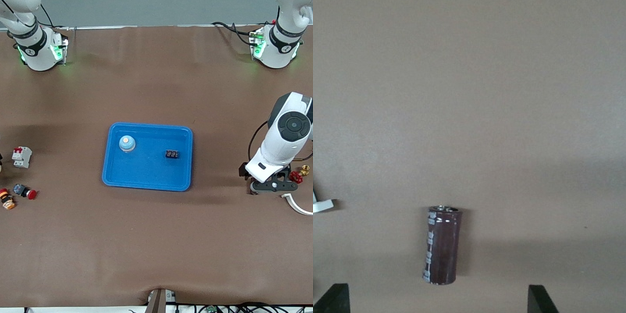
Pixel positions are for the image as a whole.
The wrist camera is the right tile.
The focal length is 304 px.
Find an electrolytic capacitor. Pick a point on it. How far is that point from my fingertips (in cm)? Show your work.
Where the fingertips would meet: at (438, 301), depth ≈ 16.4 cm
Electrolytic capacitor: at (443, 244), depth ≈ 24.6 cm
Ahead = object depth - fingertip depth = 24.6 - 16.4 = 8.2 cm
Right of the fingertips ≈ -0.1 cm
Down from the fingertips ≈ -1.5 cm
Straight-line distance = sqrt(ahead^2 + right^2 + down^2) = sqrt(8.2^2 + (-0.1)^2 + (-1.5)^2) = 8.3 cm
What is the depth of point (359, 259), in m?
0.28
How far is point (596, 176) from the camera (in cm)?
25.6
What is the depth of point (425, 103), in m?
0.27
